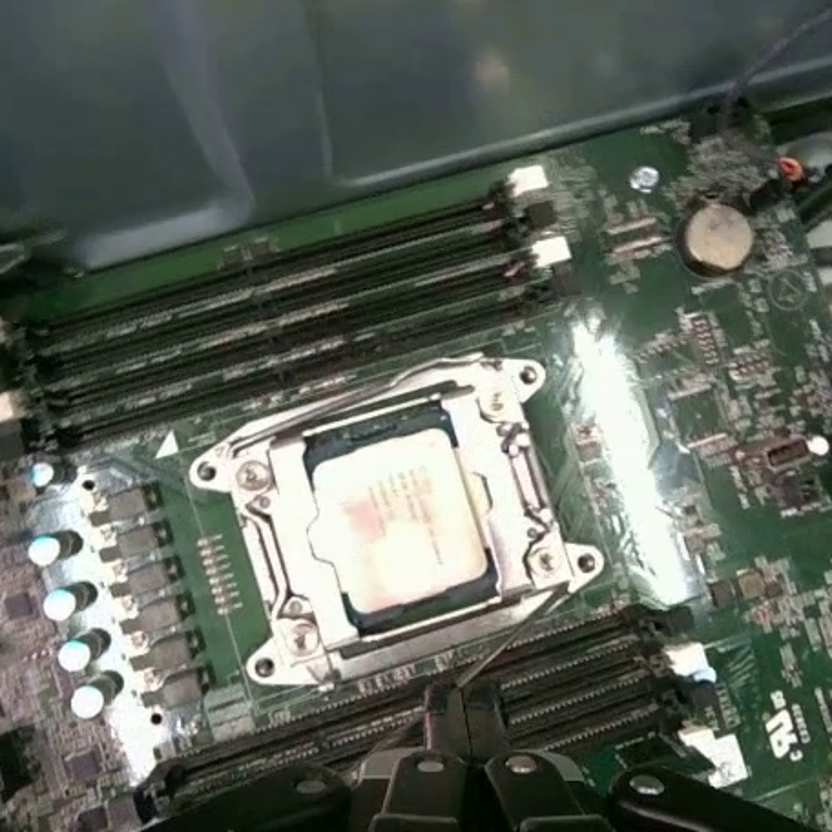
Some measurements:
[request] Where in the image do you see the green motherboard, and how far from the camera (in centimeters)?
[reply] 750,533, 21.1 cm
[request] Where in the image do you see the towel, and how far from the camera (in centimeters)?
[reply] I can't find the towel in this picture.
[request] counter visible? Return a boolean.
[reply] False
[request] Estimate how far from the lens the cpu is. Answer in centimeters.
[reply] 19.5 cm.
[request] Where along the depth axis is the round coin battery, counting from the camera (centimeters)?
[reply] 21.0 cm.
